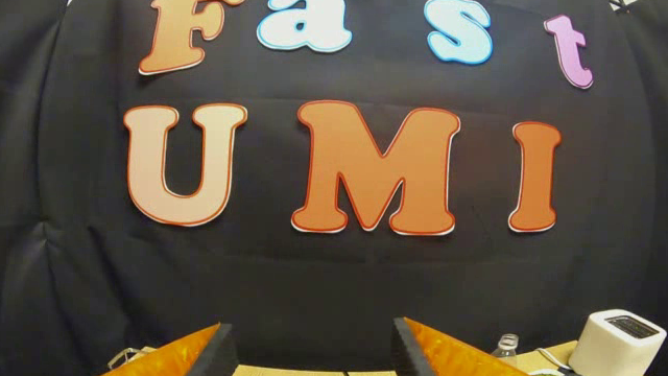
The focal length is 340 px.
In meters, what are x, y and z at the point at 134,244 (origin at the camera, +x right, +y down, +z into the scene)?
(-0.458, 0.156, 0.662)

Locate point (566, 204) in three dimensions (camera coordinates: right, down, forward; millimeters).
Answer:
(585, 53, 690)

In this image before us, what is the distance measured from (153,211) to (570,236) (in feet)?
3.307

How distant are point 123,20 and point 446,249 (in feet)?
3.621

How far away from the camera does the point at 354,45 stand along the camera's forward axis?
704 mm

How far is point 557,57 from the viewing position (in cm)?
71.4

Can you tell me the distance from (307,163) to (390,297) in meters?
0.372

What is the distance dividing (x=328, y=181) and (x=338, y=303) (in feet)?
0.984

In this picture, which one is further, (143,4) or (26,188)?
(143,4)

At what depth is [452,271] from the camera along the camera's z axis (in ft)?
2.244

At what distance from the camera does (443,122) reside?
2.224 feet

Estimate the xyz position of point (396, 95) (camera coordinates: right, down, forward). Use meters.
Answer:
(0.137, -0.225, 0.689)

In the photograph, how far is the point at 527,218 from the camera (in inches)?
27.00

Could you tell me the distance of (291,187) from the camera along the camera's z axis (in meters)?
0.672

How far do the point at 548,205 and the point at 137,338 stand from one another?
3.655 ft

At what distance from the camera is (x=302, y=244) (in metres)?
0.673

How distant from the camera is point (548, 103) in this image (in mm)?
695

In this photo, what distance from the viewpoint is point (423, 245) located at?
681mm

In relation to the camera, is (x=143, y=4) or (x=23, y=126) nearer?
(x=23, y=126)

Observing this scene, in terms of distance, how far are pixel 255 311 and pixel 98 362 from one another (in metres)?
0.505
